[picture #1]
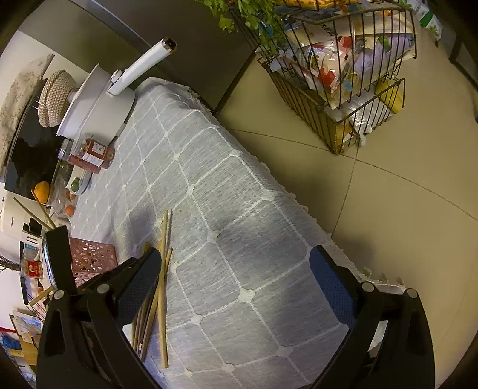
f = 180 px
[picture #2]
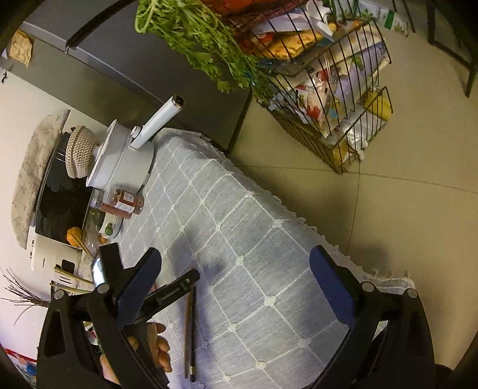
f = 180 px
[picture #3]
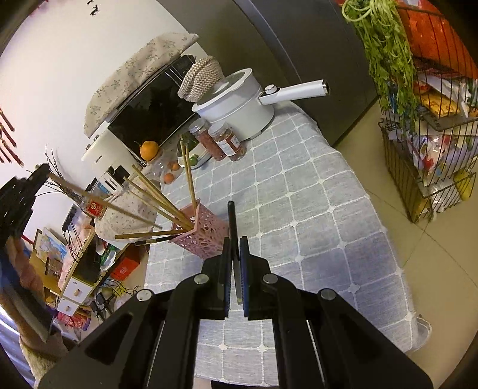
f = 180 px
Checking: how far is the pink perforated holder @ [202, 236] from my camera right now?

Looking through the camera, the pink perforated holder @ [202, 236] is about 0.333 m away.

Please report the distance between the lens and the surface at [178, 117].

From the lens, the surface at [178, 117] is about 0.721 m away.

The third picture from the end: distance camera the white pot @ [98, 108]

The distance between the lens and the white pot @ [98, 108] is 0.331 m.

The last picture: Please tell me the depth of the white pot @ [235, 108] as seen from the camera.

The distance between the lens and the white pot @ [235, 108] is 0.491 m.

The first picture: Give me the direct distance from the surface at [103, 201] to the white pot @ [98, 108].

A string stretched from the surface at [103, 201] to the white pot @ [98, 108] would measure 0.243 m.

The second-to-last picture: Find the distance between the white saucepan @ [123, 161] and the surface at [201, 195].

The distance from the white saucepan @ [123, 161] to the surface at [201, 195] is 0.303 m.

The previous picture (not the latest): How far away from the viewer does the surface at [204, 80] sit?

The surface at [204, 80] sits 0.636 m from the camera.

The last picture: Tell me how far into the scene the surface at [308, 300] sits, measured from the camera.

The estimated depth of the surface at [308, 300] from the camera is 0.068 m.

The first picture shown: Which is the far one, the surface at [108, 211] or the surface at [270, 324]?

From the camera's viewpoint, the farther of the surface at [108, 211] and the surface at [270, 324] is the surface at [108, 211].

